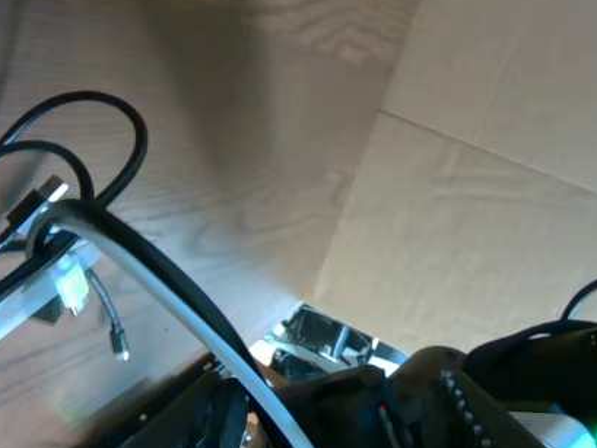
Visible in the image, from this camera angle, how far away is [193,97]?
36.0 cm

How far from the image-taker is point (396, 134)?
822 millimetres

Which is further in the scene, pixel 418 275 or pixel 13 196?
pixel 418 275

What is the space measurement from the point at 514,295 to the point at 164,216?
0.63 metres

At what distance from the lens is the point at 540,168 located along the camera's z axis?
2.396 feet

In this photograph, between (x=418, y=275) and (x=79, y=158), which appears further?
(x=418, y=275)

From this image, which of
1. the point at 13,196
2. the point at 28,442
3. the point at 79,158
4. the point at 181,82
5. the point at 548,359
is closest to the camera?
the point at 548,359

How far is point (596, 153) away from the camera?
0.69 m

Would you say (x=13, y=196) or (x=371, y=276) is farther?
(x=371, y=276)

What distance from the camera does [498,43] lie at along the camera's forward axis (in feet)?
2.38

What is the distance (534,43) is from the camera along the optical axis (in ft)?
2.31

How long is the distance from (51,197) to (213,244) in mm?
218

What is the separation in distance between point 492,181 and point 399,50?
26.8cm

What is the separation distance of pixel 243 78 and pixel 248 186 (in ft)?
0.42

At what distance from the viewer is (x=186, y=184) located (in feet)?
1.32

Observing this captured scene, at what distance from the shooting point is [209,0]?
33.0cm

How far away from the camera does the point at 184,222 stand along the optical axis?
1.392ft

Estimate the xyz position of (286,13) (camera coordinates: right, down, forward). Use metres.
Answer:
(-0.010, -0.187, 0.426)

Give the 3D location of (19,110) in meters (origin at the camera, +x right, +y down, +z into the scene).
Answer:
(-0.137, -0.056, 0.245)

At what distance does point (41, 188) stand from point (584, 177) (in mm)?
732

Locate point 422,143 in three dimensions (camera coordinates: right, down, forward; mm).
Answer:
(215, -139, 805)

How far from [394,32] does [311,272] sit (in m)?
0.43

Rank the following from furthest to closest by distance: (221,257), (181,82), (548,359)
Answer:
1. (221,257)
2. (181,82)
3. (548,359)
